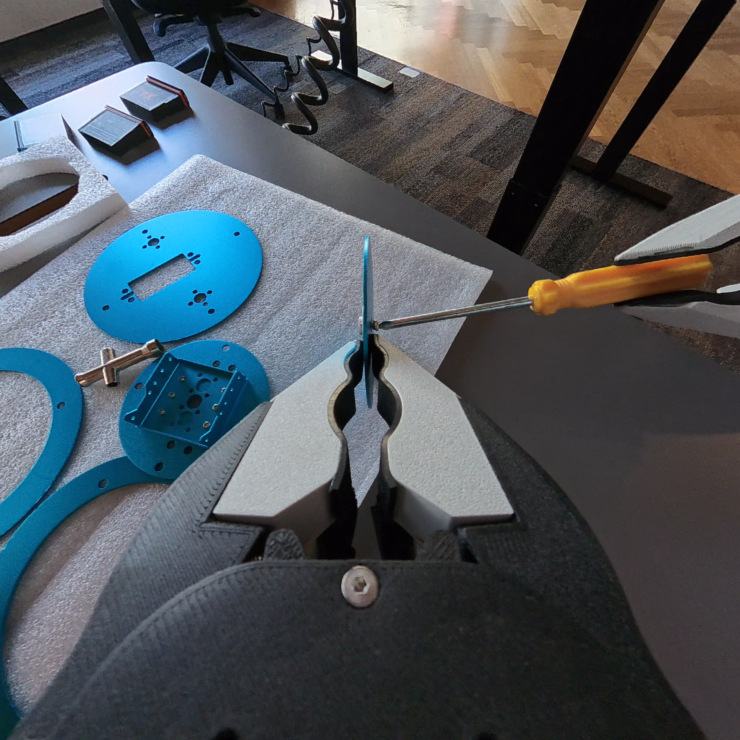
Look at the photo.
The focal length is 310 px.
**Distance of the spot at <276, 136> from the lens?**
Approximately 29.6 cm.

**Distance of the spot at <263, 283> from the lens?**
Approximately 21.4 cm.

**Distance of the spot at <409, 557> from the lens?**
Approximately 14.4 cm.

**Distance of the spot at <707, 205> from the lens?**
Approximately 127.0 cm.

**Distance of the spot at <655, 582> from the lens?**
Approximately 14.0 cm.

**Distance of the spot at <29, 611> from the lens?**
Approximately 13.4 cm.

